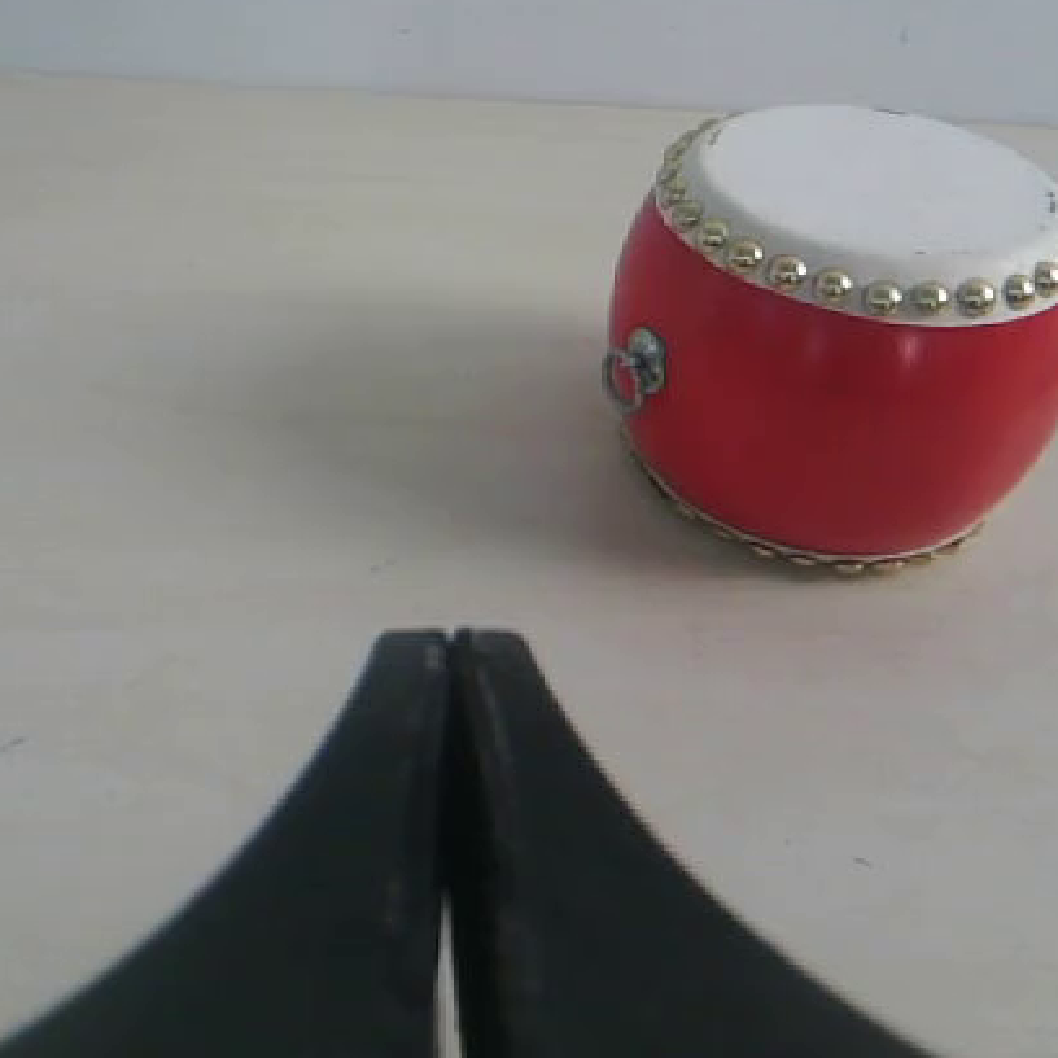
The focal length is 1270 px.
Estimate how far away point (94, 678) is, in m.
0.35
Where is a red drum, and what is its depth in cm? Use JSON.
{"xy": [849, 309], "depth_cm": 33.2}
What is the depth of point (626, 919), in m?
0.07
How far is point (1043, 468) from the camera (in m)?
0.44
